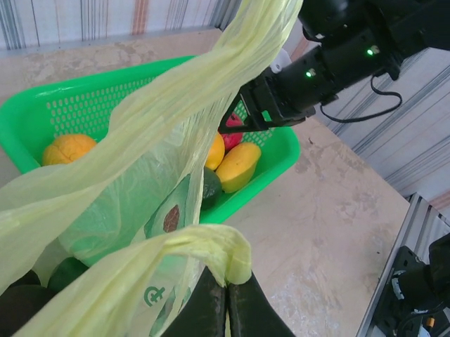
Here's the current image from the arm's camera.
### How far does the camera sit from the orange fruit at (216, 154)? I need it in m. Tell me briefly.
The depth of the orange fruit at (216, 154) is 0.436 metres.

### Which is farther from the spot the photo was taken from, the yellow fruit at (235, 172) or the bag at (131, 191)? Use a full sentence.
Between the bag at (131, 191) and the yellow fruit at (235, 172), the one that lies farther from the camera is the yellow fruit.

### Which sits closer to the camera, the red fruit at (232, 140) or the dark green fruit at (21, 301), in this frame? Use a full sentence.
When the red fruit at (232, 140) and the dark green fruit at (21, 301) are compared by distance to the camera, the closer is the dark green fruit.

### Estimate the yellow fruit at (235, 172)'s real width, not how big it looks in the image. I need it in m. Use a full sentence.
The breadth of the yellow fruit at (235, 172) is about 0.053 metres.

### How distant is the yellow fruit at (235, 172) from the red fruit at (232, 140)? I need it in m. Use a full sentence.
The straight-line distance between the red fruit at (232, 140) and the yellow fruit at (235, 172) is 0.071 metres.

